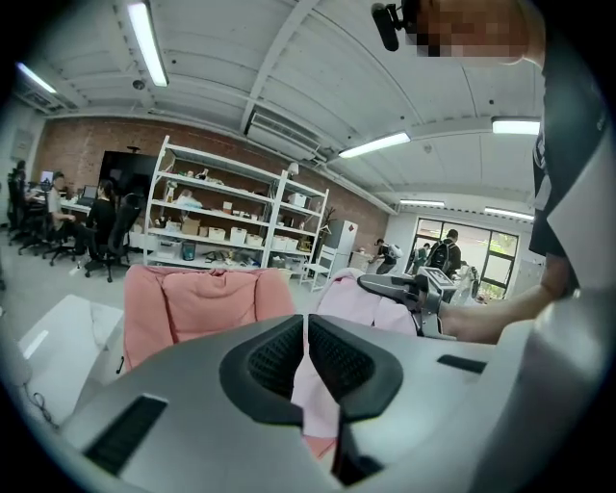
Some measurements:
Operator: In this image, is point x=424, y=188 over 20 feet away from the camera? Return a boolean.
Robot: false
Operator: What is the depth value of point x=193, y=168? Report lengths in feet. Digits only.
Robot: 8.2
Operator: which one is more distant point x=218, y=207 or point x=412, y=231
Robot: point x=412, y=231
Operator: So how far is point x=193, y=168 from point x=412, y=231? Report lengths in feet. Digits only.
Robot: 25.5
Operator: Point x=380, y=132 closer than 20 feet to the lens? Return a boolean.
Robot: true
Operator: Checking: how far is point x=444, y=226 from point x=218, y=207? Report lengths in feet. Digits only.
Robot: 25.5
Operator: I want to know how far point x=444, y=226 is from the camera. Report lengths in feet. Digits only.
Robot: 15.3
